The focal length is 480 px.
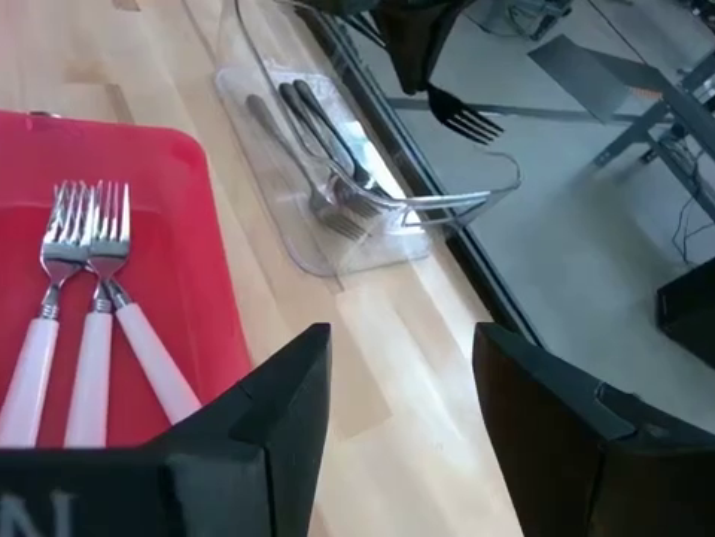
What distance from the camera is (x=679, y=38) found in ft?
16.240

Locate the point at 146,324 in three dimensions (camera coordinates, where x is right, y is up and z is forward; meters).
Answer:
(-0.120, -0.032, 0.279)

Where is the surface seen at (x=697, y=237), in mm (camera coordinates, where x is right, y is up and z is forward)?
(1883, 169, 2609)

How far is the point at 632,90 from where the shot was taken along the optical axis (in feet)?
11.816

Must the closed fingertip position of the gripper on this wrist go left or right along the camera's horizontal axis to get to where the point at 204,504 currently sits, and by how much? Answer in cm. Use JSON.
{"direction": "left", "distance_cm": 2.6}

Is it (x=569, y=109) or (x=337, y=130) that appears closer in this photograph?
(x=337, y=130)

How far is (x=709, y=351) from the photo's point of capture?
2.041 metres

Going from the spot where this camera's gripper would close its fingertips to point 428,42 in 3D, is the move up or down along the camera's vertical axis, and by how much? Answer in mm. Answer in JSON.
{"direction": "up", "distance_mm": 170}

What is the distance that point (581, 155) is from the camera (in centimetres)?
267.4

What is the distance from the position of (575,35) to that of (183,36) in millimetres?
4048

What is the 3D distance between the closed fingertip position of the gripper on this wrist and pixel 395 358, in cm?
25.1

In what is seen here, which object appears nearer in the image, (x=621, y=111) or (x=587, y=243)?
(x=587, y=243)

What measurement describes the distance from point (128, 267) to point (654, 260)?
2664mm

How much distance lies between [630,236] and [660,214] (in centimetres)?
45.6

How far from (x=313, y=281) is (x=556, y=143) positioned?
2616 mm

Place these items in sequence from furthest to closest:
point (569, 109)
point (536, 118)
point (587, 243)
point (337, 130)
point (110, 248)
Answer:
1. point (569, 109)
2. point (536, 118)
3. point (587, 243)
4. point (337, 130)
5. point (110, 248)

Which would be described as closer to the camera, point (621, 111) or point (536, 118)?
point (536, 118)

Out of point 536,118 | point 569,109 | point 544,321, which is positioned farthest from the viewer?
point 569,109

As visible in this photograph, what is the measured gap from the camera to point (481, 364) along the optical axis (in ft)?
0.322

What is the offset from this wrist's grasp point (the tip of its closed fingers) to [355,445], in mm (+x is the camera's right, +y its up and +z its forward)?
(-14, -94, 197)

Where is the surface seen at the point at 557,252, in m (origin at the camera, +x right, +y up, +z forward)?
(0.870, 0.068, 2.077)

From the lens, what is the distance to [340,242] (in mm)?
392

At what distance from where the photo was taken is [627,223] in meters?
2.486

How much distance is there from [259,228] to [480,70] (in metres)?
2.675

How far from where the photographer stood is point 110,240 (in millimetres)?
297

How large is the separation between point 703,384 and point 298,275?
2.311 m

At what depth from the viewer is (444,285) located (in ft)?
1.369
